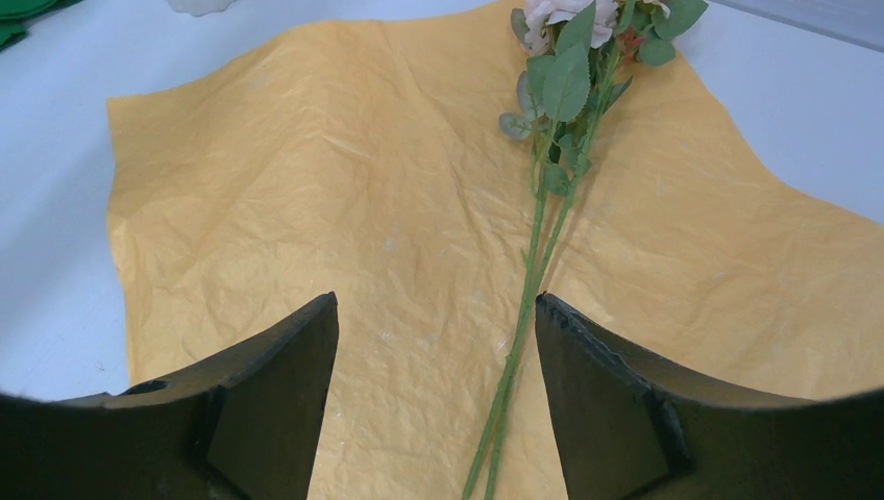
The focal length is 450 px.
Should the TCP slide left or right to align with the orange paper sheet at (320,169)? left
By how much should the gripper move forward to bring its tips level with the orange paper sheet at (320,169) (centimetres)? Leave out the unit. 19.4
